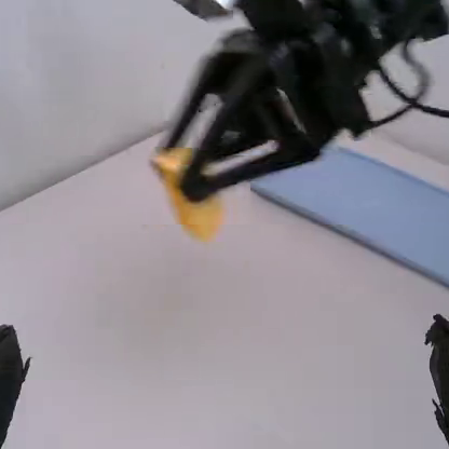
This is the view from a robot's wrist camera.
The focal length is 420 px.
Straight-line distance, gripper fingertips to the yellow block at (201, 216)? (in centimetres) Digits only. 15.4
